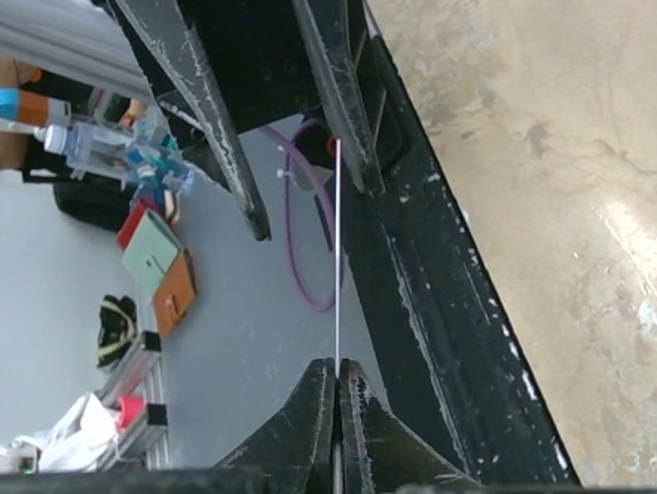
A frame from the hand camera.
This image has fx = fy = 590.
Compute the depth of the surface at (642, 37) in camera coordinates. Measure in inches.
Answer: Maybe 12 inches.
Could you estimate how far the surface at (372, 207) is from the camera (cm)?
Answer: Somewhere near 47 centimetres.
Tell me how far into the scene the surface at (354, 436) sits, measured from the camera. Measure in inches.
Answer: It's roughly 4 inches from the lens.
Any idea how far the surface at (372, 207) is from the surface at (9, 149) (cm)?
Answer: Around 146 centimetres.
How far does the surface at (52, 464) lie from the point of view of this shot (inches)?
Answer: Close to 36 inches.
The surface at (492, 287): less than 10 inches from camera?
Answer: no
